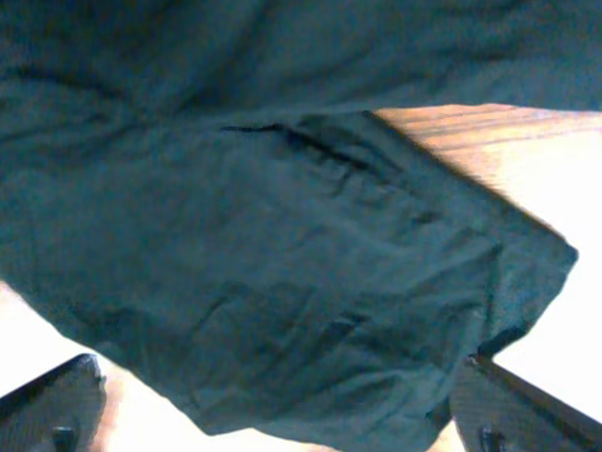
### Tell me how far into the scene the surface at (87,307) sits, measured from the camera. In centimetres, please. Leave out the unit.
37

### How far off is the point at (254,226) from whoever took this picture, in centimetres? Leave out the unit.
31

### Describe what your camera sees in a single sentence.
A wrinkled, dark green-blue piece of fabric lies on a light, wood-grained surface, with blurry dark gripper tips at the lower left and right corners.

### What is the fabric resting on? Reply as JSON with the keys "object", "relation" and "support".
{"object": "dark fabric", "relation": "on", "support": "light wood-grained surface"}

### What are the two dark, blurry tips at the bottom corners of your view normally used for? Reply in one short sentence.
They are gripper fingers, used for grasping and holding objects.

